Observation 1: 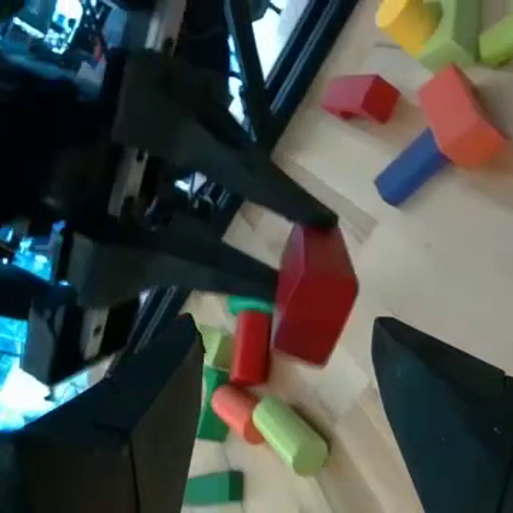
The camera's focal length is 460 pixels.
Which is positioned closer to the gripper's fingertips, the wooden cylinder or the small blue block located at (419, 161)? the small blue block
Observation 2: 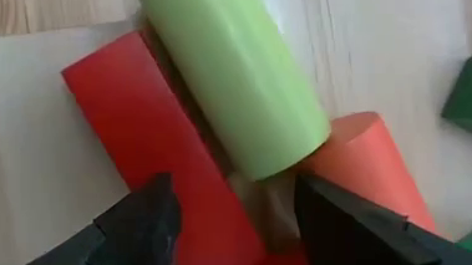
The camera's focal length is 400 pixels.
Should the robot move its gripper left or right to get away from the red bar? right
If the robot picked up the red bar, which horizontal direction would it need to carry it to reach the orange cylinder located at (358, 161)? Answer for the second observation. right
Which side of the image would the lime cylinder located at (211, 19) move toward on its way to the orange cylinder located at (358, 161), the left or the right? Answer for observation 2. right
